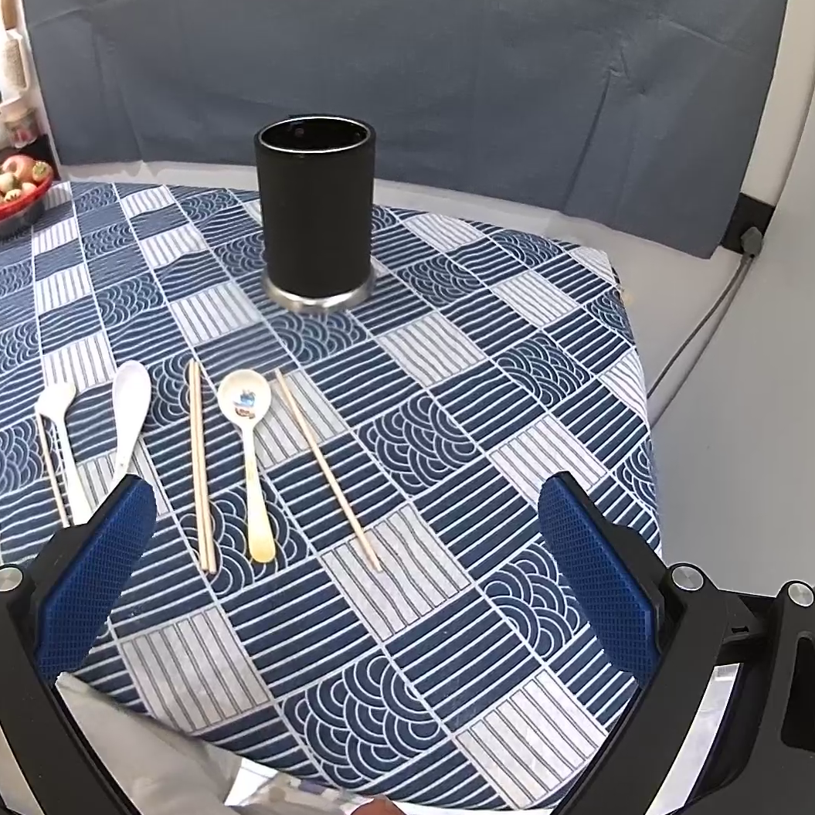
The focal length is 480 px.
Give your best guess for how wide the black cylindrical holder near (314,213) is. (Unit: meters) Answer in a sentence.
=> Width-wise, the black cylindrical holder near (314,213) comes in at 0.100 m.
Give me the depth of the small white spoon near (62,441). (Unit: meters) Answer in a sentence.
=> The range from the camera to the small white spoon near (62,441) is 0.341 m.
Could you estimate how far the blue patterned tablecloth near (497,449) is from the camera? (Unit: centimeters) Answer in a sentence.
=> Along the camera's viewing axis, the blue patterned tablecloth near (497,449) is 34.7 cm out.
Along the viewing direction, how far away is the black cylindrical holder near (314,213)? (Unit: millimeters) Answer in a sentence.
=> The depth of the black cylindrical holder near (314,213) is 392 mm.
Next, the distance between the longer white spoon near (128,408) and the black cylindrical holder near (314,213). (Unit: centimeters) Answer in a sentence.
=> The vector from the longer white spoon near (128,408) to the black cylindrical holder near (314,213) has a length of 22.4 cm.
